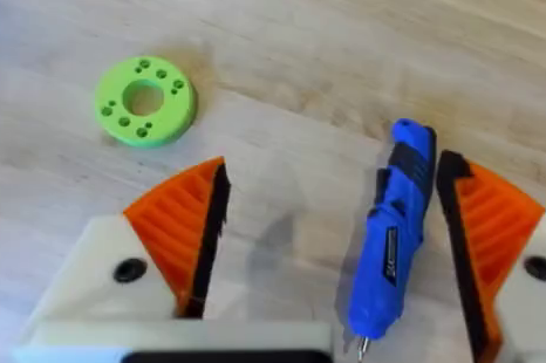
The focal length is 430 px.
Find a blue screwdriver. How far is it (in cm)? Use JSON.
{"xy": [394, 239], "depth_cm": 37.0}
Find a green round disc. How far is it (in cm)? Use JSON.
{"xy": [144, 74], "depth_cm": 40.5}
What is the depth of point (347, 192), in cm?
42.0
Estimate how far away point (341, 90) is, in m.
0.445
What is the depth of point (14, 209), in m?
0.382
